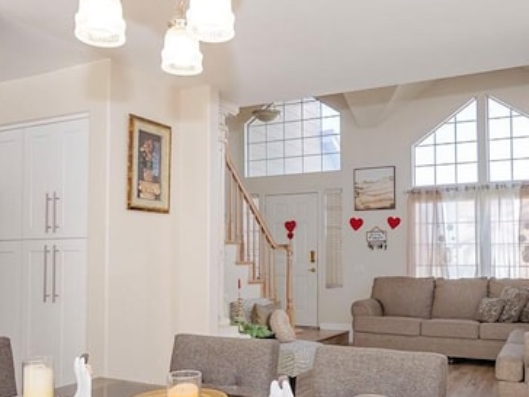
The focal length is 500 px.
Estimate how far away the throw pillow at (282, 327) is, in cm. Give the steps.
Edge pixels: (274, 309), (288, 342)
Actual size ≈ 35.9 cm
Size in pixels = sqrt((288 - 274)^2 + (342 - 309)^2) = 36 px
Depth = focal length * actual size / size in pixels = 500 * 35.9 / 36 = 498.6 cm
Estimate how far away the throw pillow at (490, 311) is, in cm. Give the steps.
Edge pixels: (477, 310), (503, 310)
Actual size ≈ 30.6 cm
Size in pixels = 503 - 477 = 26 px
Depth = focal length * actual size / size in pixels = 500 * 30.6 / 26 = 588.5 cm
